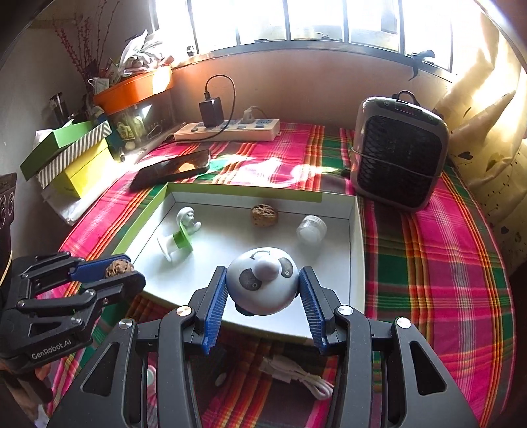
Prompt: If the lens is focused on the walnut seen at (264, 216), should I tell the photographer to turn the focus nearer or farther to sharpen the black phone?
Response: farther

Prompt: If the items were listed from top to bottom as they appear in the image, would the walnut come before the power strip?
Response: no

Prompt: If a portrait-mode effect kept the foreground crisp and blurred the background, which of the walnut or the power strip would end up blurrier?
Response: the power strip

